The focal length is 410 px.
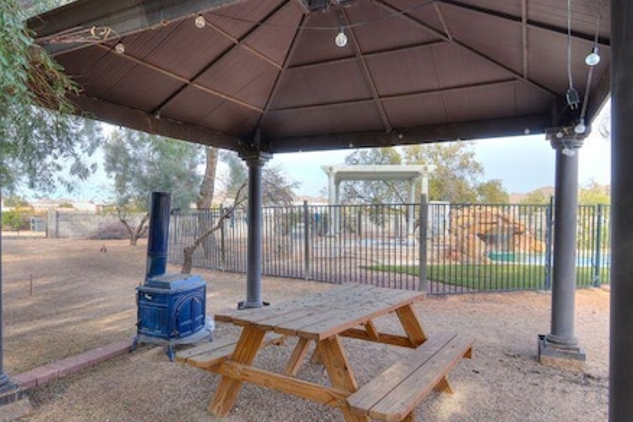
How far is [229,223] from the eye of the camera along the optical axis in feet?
36.2

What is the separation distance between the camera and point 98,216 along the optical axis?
824 inches

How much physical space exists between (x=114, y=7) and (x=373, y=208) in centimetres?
813

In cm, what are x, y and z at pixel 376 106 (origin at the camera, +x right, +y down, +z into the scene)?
(71, -128, 520)

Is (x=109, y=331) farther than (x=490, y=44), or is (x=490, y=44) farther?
(x=109, y=331)

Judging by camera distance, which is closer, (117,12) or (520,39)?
(117,12)

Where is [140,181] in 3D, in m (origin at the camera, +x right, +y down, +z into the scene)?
(-5.82, -0.97, 13.16)

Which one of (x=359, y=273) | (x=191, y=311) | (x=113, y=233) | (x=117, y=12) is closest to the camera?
(x=117, y=12)

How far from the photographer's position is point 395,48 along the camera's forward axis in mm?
4370

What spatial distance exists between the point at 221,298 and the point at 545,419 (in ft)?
18.1

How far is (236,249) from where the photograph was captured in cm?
1124

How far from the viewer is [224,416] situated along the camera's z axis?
3018 millimetres

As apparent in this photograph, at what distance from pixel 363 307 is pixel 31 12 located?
14.1 feet

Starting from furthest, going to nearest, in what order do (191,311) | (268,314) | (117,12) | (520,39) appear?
1. (191,311)
2. (520,39)
3. (268,314)
4. (117,12)

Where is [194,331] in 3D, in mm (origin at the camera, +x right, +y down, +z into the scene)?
(-1379, 1353, 4508)

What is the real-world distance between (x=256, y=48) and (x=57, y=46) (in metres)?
2.12

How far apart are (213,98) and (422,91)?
244cm

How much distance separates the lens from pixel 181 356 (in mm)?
2894

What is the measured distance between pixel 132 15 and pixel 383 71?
9.62ft

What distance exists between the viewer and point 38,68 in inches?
98.4

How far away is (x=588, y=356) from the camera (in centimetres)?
487

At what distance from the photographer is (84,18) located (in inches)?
98.4

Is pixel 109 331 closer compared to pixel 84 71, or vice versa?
pixel 84 71
